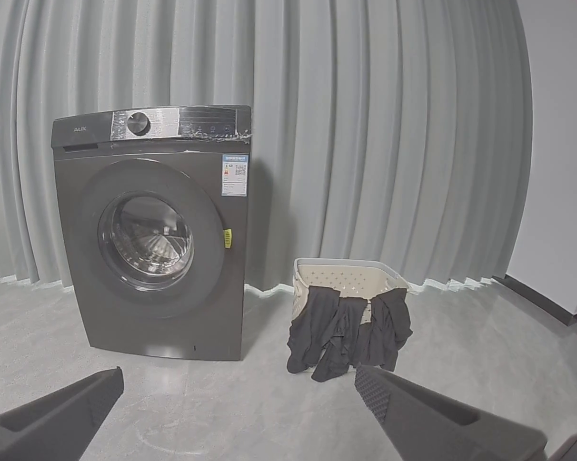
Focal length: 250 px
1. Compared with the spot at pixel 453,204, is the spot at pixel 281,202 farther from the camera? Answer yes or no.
No
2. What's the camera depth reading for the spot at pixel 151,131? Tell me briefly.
557 mm.
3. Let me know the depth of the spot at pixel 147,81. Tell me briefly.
I'd estimate 923 mm.
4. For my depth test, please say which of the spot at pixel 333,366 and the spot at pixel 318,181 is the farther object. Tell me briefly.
the spot at pixel 318,181
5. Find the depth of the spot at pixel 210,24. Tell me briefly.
That's 958 mm.
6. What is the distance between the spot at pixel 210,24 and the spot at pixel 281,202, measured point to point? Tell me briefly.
roughly 956 mm
